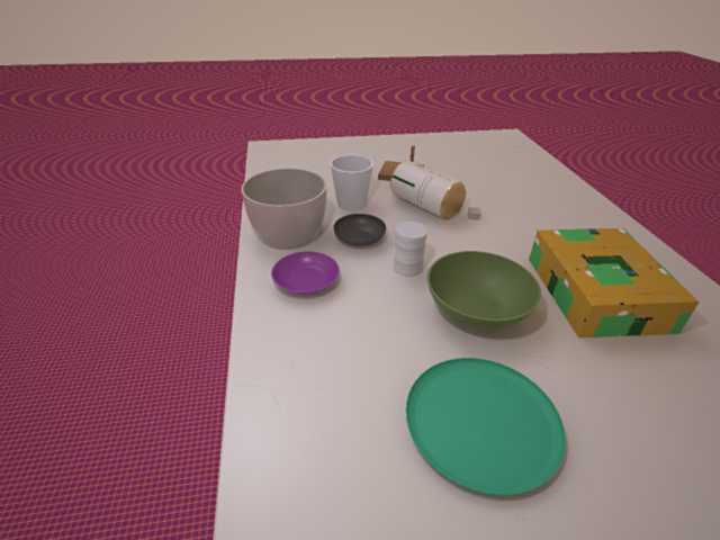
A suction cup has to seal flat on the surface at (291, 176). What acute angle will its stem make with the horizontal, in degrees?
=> Around 2°.
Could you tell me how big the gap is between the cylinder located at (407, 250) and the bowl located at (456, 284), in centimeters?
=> Around 3.1 centimeters.
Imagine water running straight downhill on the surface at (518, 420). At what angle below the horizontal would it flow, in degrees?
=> Around 0°.
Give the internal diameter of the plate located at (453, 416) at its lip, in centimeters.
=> Around 15.0 centimeters.
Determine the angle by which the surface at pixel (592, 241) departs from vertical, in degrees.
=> Around 90°.
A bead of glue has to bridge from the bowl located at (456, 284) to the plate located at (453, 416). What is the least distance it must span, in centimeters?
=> Around 3.7 centimeters.
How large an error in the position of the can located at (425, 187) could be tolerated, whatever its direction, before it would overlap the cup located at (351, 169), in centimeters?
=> Around 3.9 centimeters.
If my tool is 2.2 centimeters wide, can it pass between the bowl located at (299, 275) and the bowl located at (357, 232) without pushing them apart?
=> Yes.
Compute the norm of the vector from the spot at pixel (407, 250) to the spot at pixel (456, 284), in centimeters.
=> Around 8.0 centimeters.
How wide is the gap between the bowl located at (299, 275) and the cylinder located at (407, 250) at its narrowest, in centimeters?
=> Around 8.0 centimeters.
